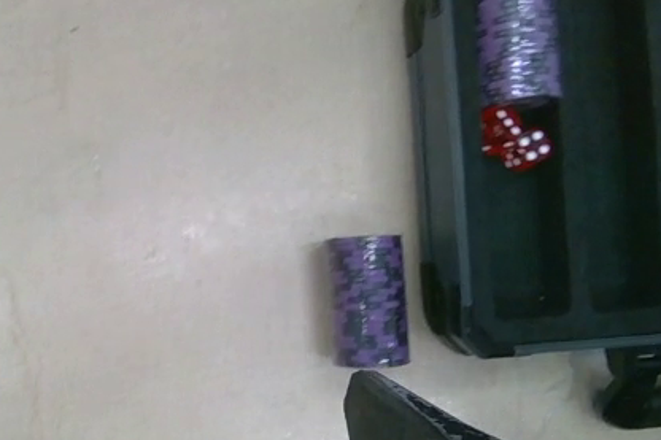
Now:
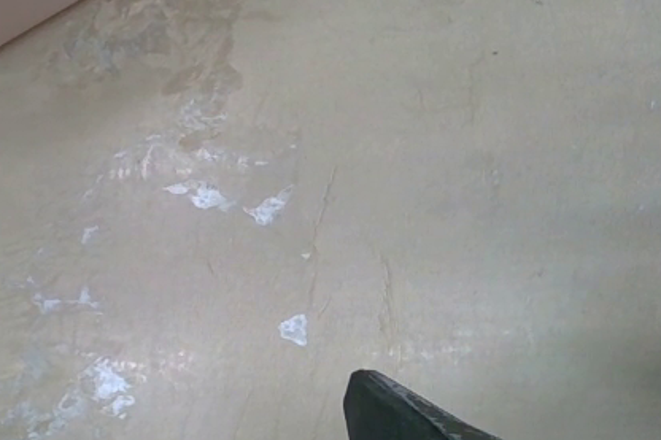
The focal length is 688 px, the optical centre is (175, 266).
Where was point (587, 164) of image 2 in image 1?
[178, 136]
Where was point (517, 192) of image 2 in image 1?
[119, 176]
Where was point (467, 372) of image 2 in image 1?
[104, 364]
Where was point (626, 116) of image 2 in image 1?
[206, 82]
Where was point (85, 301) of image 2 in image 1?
out of view
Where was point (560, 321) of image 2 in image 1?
[178, 295]
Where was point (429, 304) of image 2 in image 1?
[56, 305]
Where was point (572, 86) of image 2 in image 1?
[153, 57]
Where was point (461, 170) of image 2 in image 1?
[62, 162]
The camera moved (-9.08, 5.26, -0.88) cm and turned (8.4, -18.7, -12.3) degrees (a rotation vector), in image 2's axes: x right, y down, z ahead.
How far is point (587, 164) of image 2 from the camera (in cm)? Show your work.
Same point in image 1: (178, 136)
Lens distortion: small
Without the rotation = (178, 136) rotated by (-8.4, 18.7, 12.3) degrees = (426, 262)
Parallax in x = 426 − 587 = -161 px
Pixels from centre = 426 − 175 = 251 px
Depth = (focal length × move right − pixels from centre × move ahead) ÷ parallax = (688 × (-9.08) − 251 × (-0.88)) ÷ (-161) = (-6247.04 − (-220.88)) ÷ (-161) = -6026.16 ÷ (-161) = 37.4 cm
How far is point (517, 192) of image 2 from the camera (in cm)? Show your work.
Same point in image 1: (119, 176)
Lens distortion: small
Without the rotation = (119, 176) rotated by (-8.4, 18.7, 12.3) degrees = (355, 291)
Parallax in x = 355 − 517 = -162 px
Pixels from centre = 355 − 175 = 180 px
Depth = (focal length × move right − pixels from centre × move ahead) ÷ parallax = (688 × (-9.08) − 180 × (-0.88)) ÷ (-162) = (-6247.04 − (-158.4)) ÷ (-162) = -6088.64 ÷ (-162) = 37.6 cm
